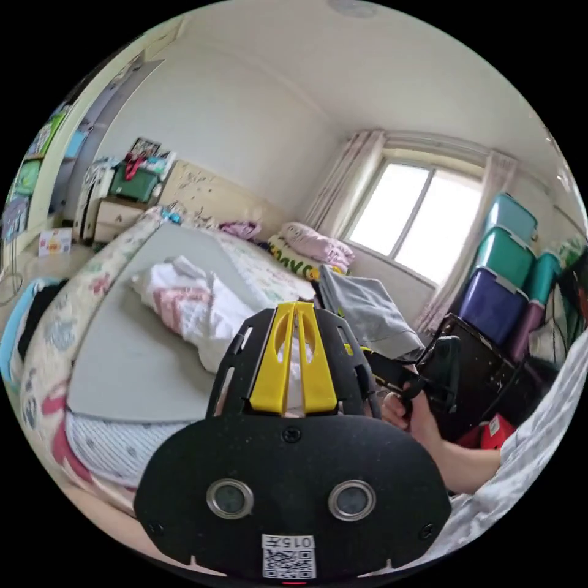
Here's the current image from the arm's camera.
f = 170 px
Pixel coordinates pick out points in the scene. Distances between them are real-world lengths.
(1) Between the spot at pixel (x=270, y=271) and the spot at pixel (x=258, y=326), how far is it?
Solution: 111.6 cm
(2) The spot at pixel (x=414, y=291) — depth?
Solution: 146.9 cm
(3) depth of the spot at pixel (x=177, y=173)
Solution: 134.2 cm
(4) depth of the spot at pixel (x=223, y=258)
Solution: 90.2 cm
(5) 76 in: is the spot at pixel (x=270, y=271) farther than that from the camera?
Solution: Nope
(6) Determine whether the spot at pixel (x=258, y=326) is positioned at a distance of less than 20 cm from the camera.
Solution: Yep
